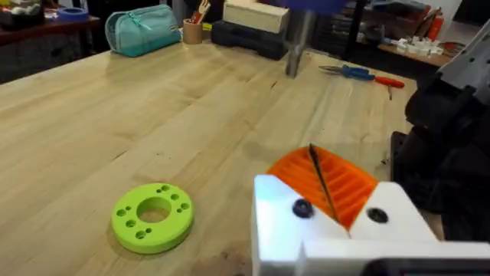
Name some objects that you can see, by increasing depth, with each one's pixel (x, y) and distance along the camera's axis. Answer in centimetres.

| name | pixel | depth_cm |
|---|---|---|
| green plastic ring | [136, 235] | 29.3 |
| teal pencil case | [137, 32] | 69.0 |
| black plastic case | [267, 44] | 81.2 |
| wooden pencil cup | [192, 33] | 82.6 |
| beige box | [259, 16] | 83.4 |
| blue tape roll | [64, 14] | 111.2 |

